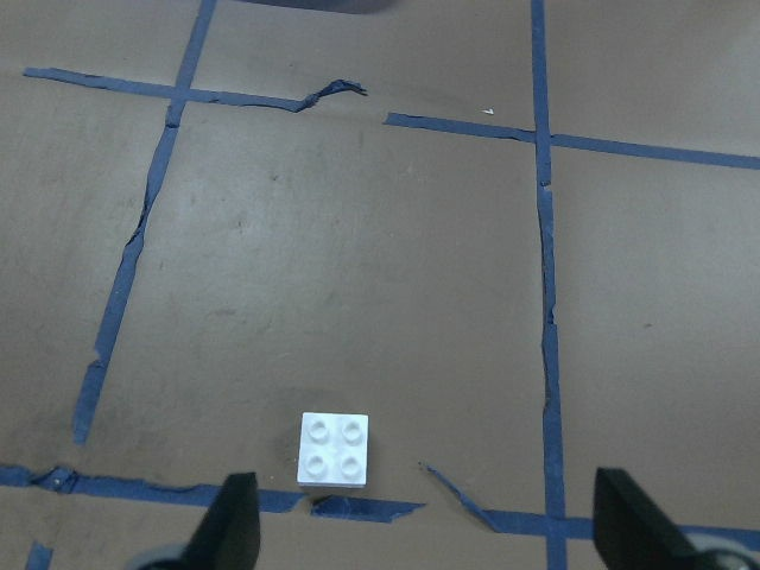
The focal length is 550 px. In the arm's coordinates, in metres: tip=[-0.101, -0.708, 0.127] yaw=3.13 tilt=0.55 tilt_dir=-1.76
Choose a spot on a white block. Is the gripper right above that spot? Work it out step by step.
White block: pixel (334, 438)
Where the gripper would land: (384, 510)
Gap right in the picture ≈ -0.025 m
Gap up in the picture ≈ 0.031 m
Picture right, in the arm's axes = (cos(yaw), sin(yaw)) = (cos(3.13), sin(3.13)) = (-1.000, 0.012)
Picture up, in the arm's axes = (-sin(yaw), cos(yaw)) = (-0.012, -1.000)
Move = gap right × picture right + gap up × picture up = -0.025 × (-1.000, 0.012) + 0.031 × (-0.012, -1.000) = (0.025, -0.031) m
Target = tip + move = (-0.101, -0.708) + (0.025, -0.031) = (-0.076, -0.739) m
Length of the move = √(0.025² + (-0.031)²) = 0.040 m
Lined up (within 0.02 m)? 0.040 ≥ 0.02, so no
